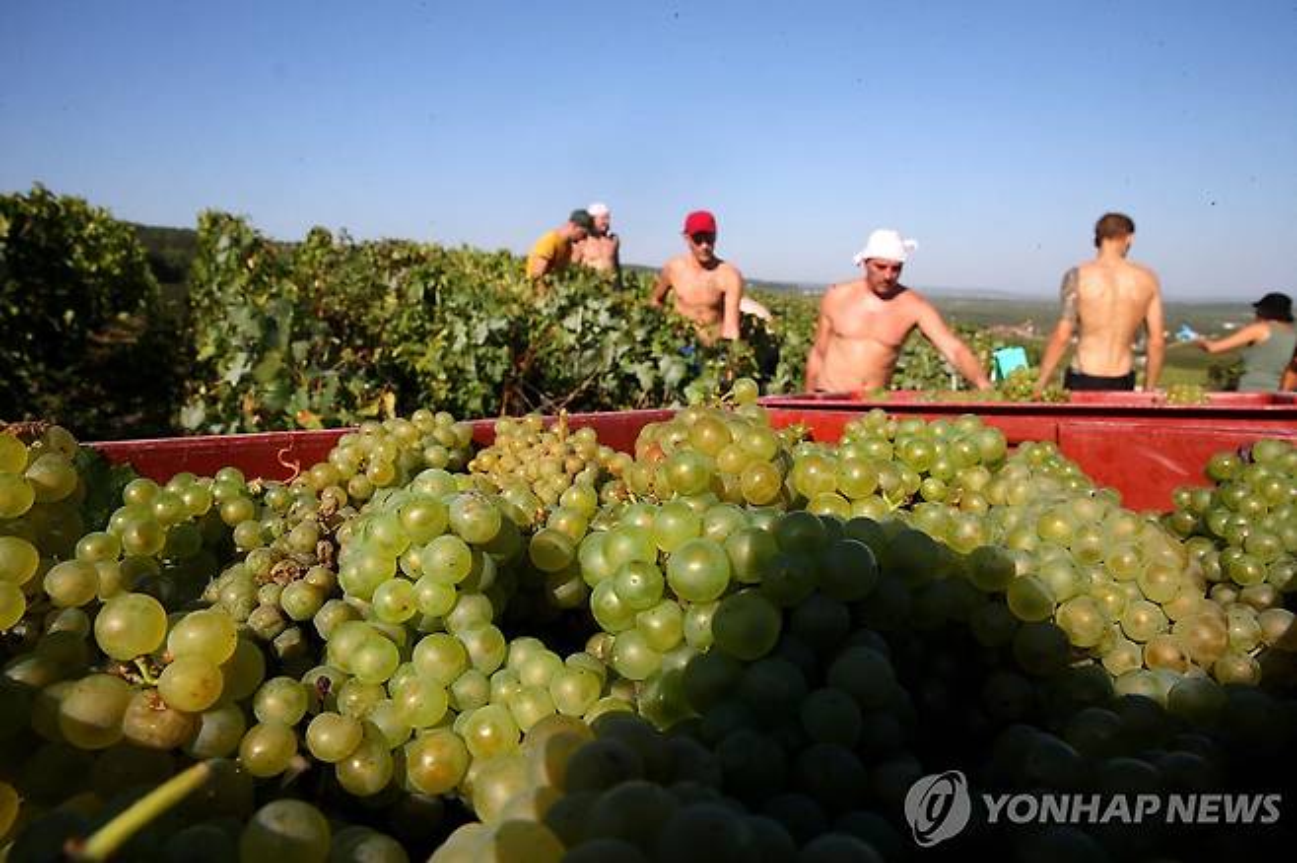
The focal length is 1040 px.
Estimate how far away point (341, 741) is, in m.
1.42
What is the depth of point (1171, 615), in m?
1.75
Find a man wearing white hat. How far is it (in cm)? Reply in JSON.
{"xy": [878, 324], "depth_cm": 457.2}
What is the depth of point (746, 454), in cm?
185.7
